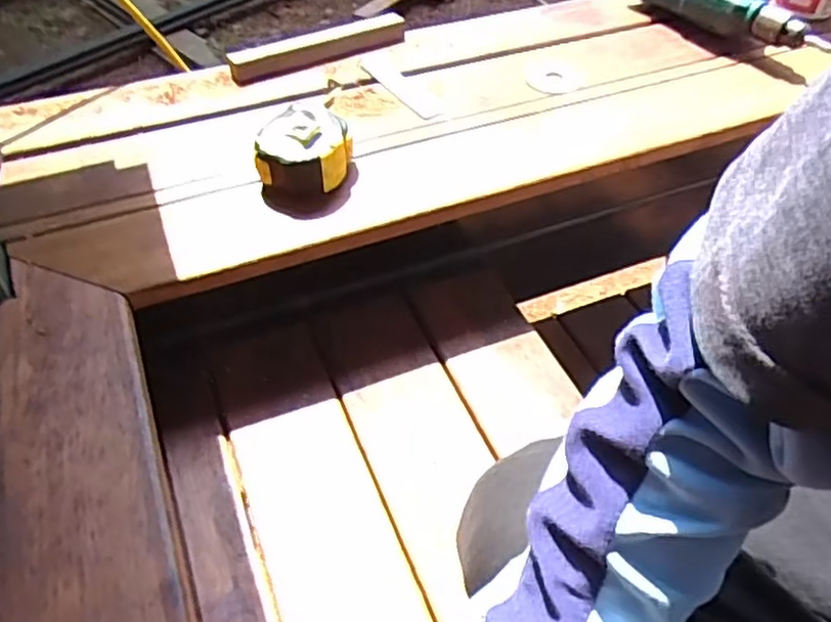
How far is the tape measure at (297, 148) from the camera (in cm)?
55.2
